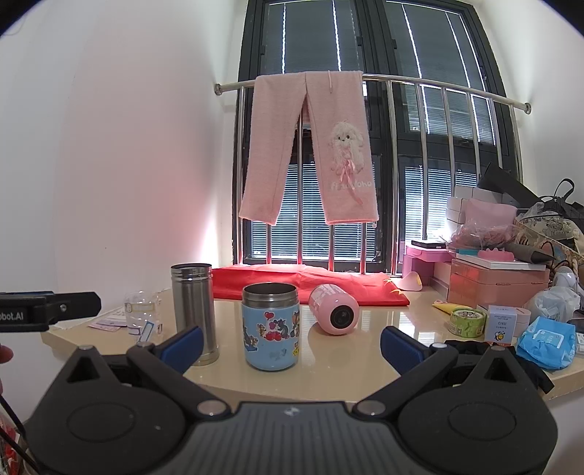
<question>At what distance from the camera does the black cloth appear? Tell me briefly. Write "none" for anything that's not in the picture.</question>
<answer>It's 34.4 centimeters away.</answer>
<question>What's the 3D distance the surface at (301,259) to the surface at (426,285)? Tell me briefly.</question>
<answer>About 50.7 centimeters, straight-line.</answer>
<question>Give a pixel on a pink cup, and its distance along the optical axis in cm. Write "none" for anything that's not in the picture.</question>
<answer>(334,309), 47.6 centimeters</answer>
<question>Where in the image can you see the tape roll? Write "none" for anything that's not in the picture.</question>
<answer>(467,322)</answer>
